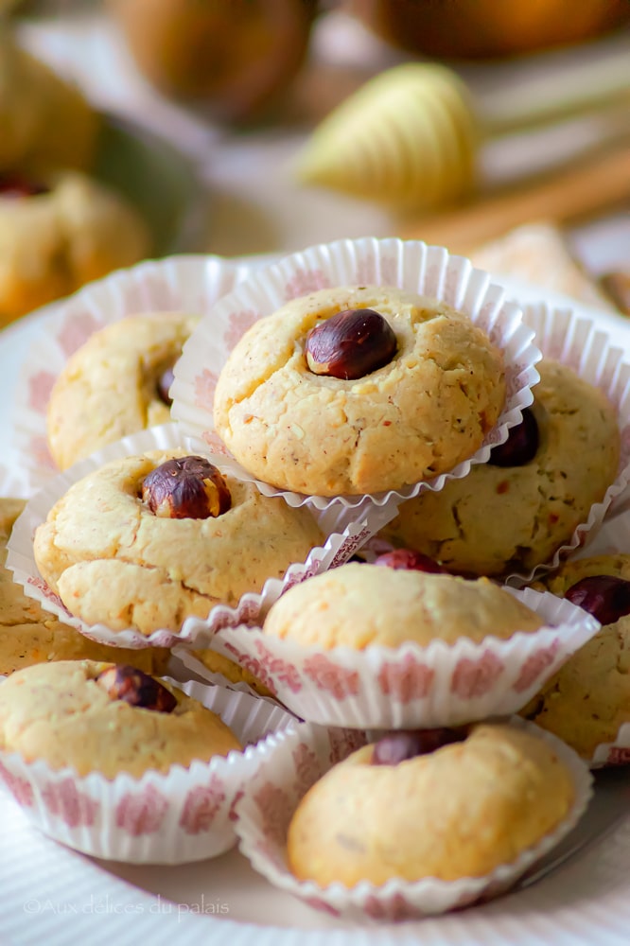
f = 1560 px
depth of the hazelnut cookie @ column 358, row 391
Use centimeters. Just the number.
26.3
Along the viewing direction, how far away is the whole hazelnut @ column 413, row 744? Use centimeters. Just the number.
23.1
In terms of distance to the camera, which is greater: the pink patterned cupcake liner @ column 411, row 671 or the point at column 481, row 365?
point at column 481, row 365
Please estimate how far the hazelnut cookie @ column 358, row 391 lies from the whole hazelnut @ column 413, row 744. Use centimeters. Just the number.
6.3
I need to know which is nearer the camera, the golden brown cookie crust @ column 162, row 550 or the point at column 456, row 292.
golden brown cookie crust @ column 162, row 550
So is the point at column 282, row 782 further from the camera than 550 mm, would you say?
No.
